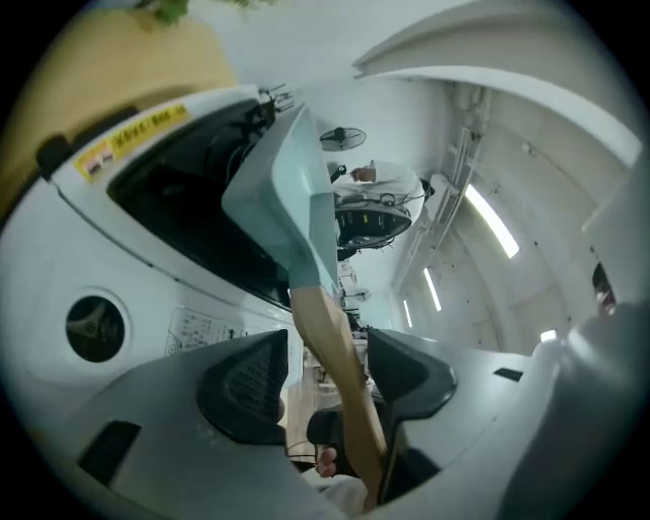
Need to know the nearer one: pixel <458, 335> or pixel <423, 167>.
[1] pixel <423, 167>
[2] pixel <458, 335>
[1] pixel <423, 167>

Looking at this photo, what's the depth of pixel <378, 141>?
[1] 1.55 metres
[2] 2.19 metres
[2] 2.19 metres

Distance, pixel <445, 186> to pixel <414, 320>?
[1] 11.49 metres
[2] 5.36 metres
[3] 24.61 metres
[2] 5.36 metres

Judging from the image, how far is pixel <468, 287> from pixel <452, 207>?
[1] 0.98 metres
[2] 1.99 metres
[2] 1.99 metres

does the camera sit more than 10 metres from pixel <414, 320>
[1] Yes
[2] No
[2] No

